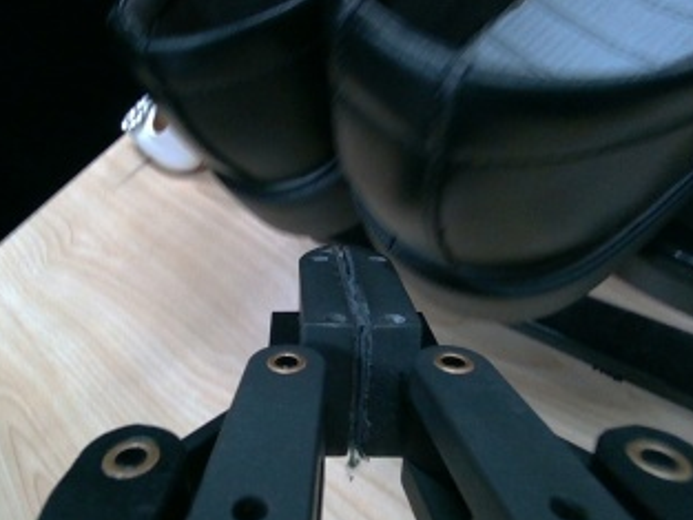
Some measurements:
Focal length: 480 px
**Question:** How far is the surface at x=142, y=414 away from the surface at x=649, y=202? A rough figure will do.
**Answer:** 0.28 meters

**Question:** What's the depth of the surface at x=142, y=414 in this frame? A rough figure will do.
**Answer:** 0.28 meters

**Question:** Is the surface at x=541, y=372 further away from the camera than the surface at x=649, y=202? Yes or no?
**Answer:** yes

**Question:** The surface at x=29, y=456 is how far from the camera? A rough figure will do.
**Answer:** 0.29 meters

